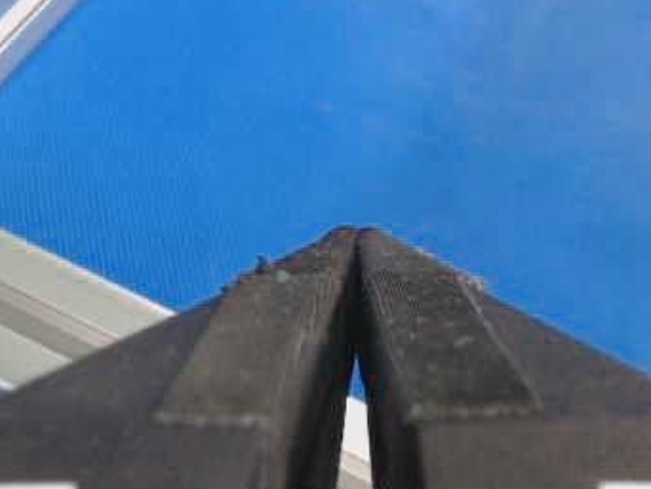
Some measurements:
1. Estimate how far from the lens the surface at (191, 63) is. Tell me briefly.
The estimated depth of the surface at (191, 63) from the camera is 29.7 centimetres.
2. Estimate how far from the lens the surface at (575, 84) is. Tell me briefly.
The estimated depth of the surface at (575, 84) from the camera is 30.4 centimetres.
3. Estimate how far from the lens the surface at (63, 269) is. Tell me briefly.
The estimated depth of the surface at (63, 269) from the camera is 23.6 centimetres.
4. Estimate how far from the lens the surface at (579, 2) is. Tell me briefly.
The estimated depth of the surface at (579, 2) from the camera is 31.9 centimetres.
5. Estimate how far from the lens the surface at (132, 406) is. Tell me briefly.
The estimated depth of the surface at (132, 406) from the camera is 8.0 centimetres.
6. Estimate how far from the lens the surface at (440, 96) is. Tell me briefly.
The estimated depth of the surface at (440, 96) from the camera is 29.7 centimetres.
